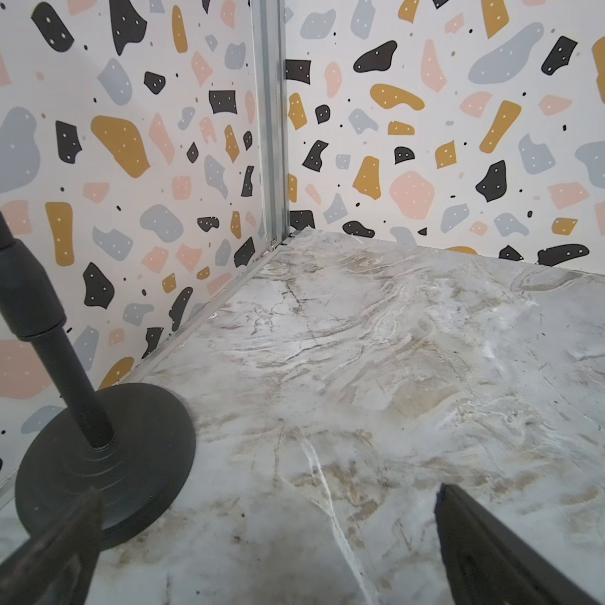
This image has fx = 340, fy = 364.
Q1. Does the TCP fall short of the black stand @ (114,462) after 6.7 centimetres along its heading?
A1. Yes.

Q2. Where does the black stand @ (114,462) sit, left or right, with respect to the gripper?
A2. Left.

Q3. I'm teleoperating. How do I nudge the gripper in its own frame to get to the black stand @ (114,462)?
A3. 9.9 centimetres left, 9.0 centimetres down and 9.3 centimetres forward.

